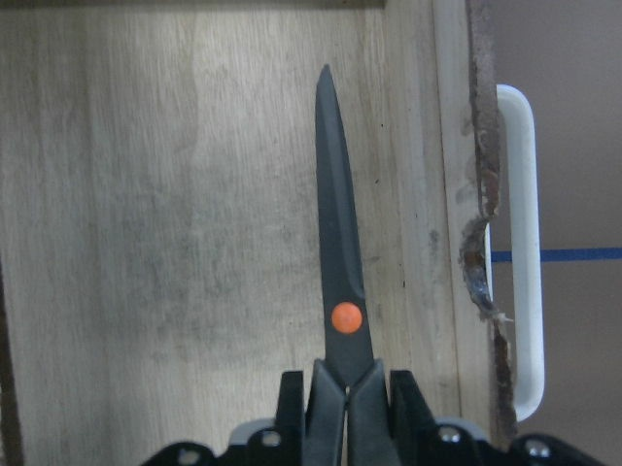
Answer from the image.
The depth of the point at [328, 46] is 23.6 centimeters.
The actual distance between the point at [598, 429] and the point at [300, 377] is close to 34.7 centimeters.
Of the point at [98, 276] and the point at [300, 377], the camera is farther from the point at [98, 276].
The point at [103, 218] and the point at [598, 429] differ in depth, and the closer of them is the point at [103, 218].
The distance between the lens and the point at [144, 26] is 22.1 centimeters.
